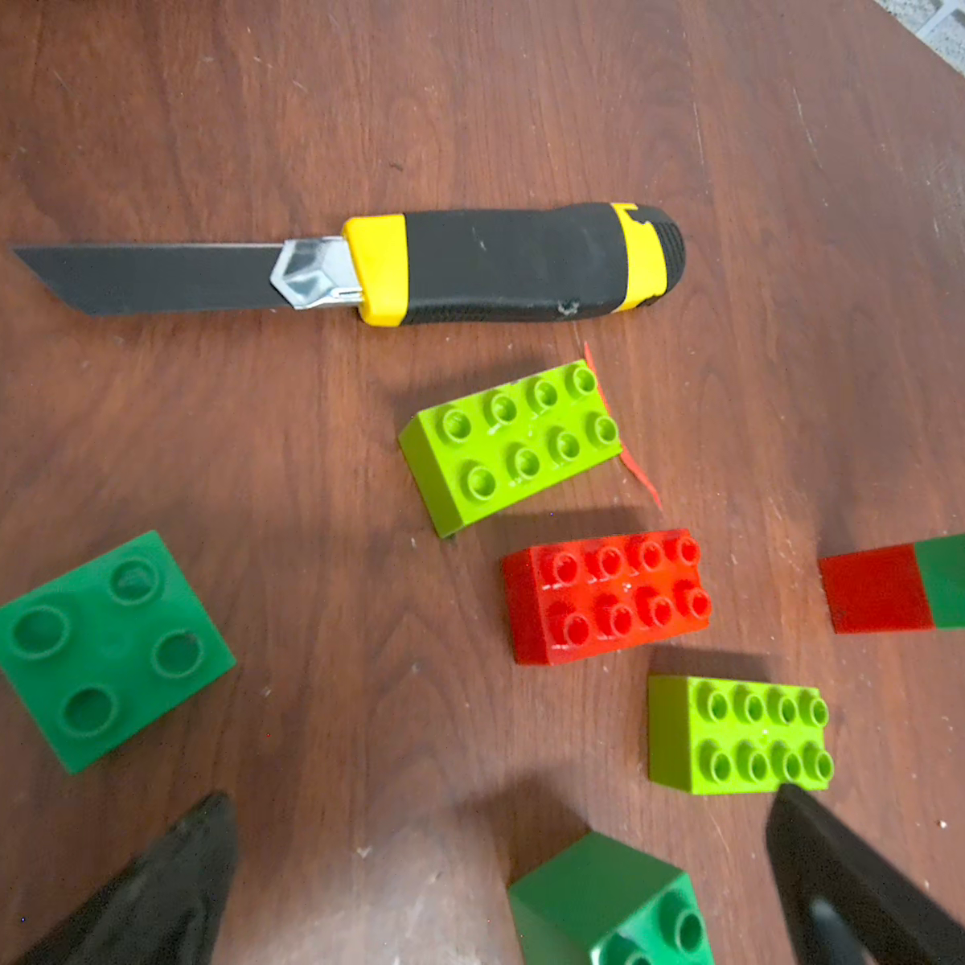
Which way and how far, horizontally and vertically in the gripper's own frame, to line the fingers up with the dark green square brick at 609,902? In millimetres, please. Go 24 millimetres to the right and 49 millimetres down.
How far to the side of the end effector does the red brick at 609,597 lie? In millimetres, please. My estimate is 30 millimetres to the right.
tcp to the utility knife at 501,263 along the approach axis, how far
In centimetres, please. That'd be 12.3 centimetres.
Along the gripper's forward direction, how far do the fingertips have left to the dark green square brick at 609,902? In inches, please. Estimated 0.4 inches.
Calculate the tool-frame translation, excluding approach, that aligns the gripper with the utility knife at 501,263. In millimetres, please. The in-plane displacement from the gripper axis to the utility knife at 501,263 amounts to 2 millimetres to the left and 72 millimetres up.
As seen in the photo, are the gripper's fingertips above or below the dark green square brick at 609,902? The gripper's fingertips appear above the dark green square brick at 609,902 in the photo.
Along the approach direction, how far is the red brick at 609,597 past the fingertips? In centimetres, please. About 6.8 centimetres along the axis.
